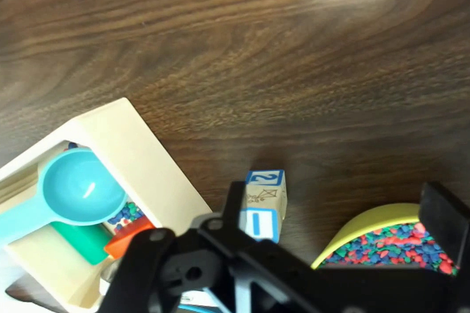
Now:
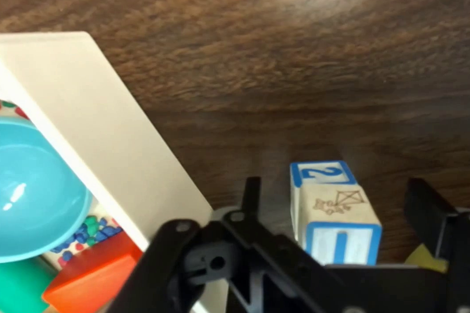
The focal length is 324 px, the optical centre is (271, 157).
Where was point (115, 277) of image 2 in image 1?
hidden
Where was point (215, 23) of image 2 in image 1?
[195, 89]
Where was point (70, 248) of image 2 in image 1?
[120, 222]
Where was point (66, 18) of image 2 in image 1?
[115, 90]
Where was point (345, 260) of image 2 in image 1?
[260, 229]
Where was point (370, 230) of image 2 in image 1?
[270, 212]
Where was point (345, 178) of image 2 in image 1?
[276, 181]
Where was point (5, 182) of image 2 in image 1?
[84, 181]
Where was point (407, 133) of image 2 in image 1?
[324, 152]
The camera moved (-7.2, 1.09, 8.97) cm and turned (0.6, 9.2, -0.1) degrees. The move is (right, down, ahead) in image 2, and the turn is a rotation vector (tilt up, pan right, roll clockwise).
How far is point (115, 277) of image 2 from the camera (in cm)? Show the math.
Match in image 1: hidden, so can't triangulate
Depth ≈ 15.8 cm
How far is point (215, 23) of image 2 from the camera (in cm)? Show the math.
Match in image 1: (195, 89)
Lens distortion: small
With the camera's turn undone = (195, 89) rotated by (-0.6, -9.2, 0.1) degrees = (138, 89)
Disparity in x = 138 − 215 = -77 px
Pixels from centre = 138 − 271 = -133 px
Depth = (focal length × move right − pixels from centre × move ahead) ÷ disparity = (324 × (-7.2) − (-133) × 8.97) ÷ (-77) = (-2332.8 − (-1193.01)) ÷ (-77) = -1139.79 ÷ (-77) = 14.8 cm
